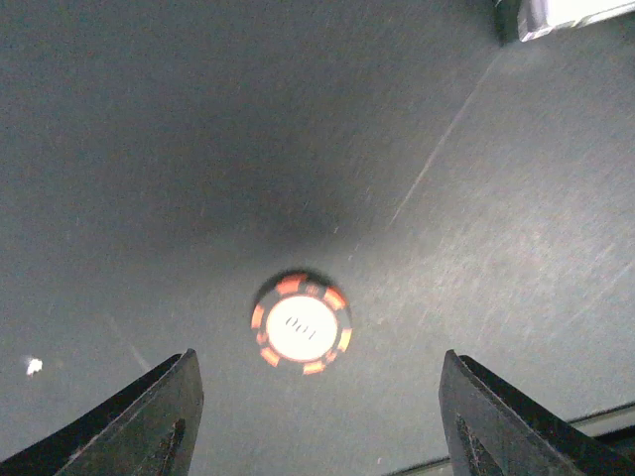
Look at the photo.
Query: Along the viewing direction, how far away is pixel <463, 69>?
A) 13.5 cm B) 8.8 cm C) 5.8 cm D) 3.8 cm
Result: A
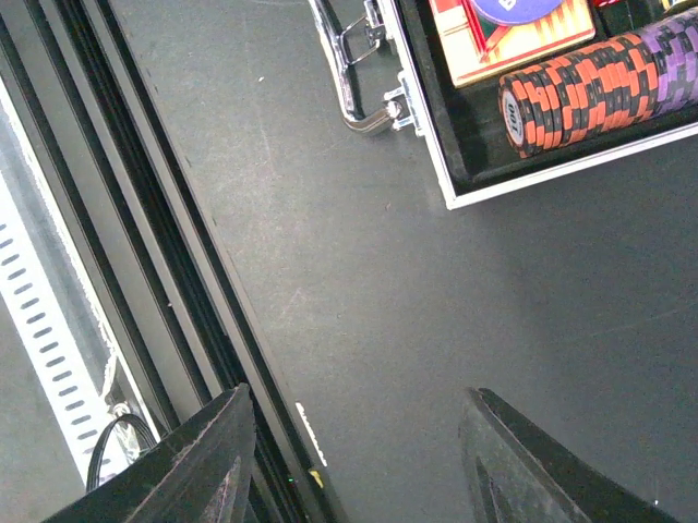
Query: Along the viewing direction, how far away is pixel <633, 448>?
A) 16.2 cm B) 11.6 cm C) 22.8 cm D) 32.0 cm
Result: C
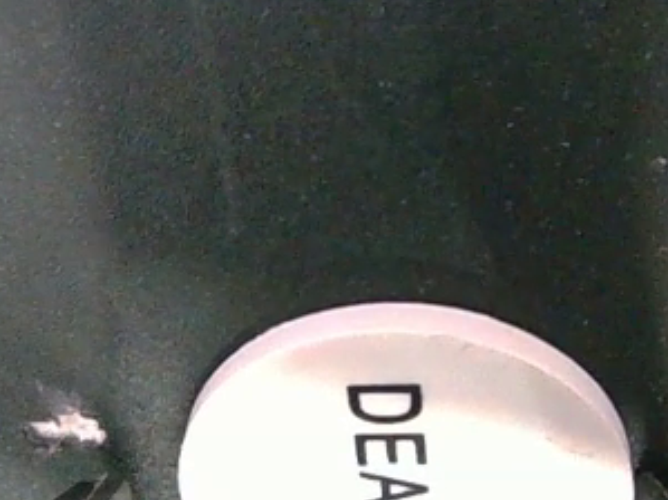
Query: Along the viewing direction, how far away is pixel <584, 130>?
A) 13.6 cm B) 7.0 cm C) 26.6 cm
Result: B
